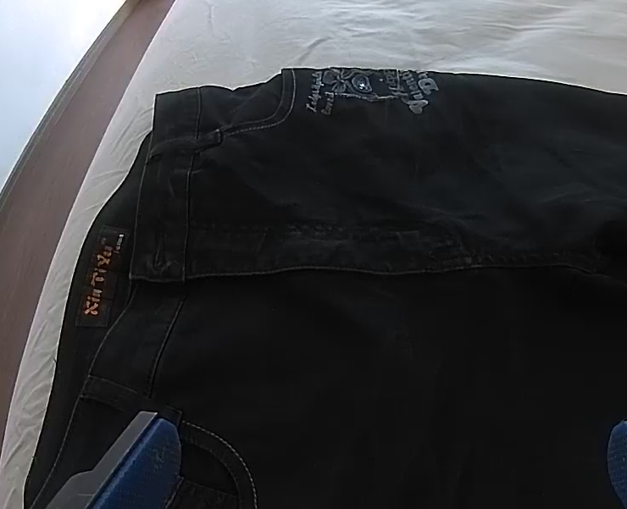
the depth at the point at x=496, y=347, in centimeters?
23.4cm.

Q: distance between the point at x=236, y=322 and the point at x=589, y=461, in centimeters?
17.5cm.

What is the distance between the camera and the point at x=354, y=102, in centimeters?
34.9cm.

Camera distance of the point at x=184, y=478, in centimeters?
20.4cm.

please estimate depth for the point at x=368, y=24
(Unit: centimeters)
52.2cm.

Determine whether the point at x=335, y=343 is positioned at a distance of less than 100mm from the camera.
No.

